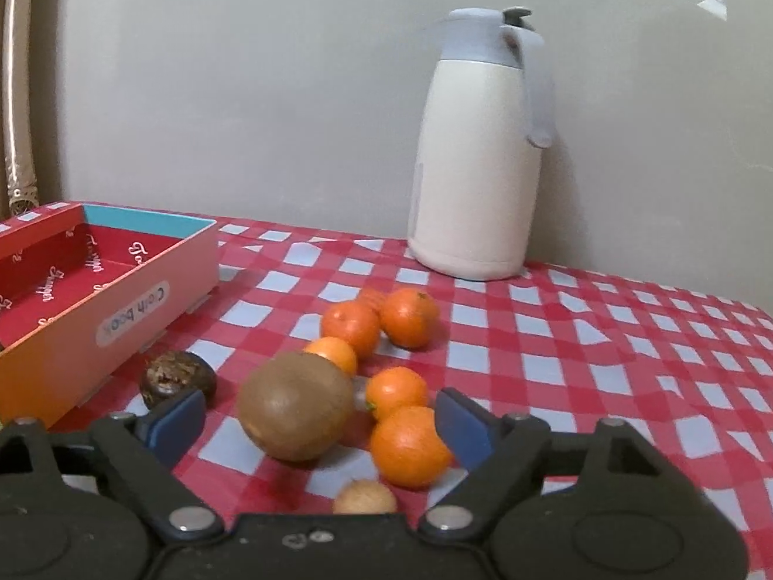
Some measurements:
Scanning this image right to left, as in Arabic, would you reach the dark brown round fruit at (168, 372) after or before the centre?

after

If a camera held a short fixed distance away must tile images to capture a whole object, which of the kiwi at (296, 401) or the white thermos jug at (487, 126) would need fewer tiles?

the kiwi

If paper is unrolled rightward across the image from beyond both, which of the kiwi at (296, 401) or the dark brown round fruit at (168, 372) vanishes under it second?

the kiwi

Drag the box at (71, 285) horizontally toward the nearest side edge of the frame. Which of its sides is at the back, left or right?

right

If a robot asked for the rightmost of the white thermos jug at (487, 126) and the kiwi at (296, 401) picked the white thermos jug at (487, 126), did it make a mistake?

no

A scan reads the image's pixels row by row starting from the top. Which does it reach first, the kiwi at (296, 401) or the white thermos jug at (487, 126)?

the white thermos jug

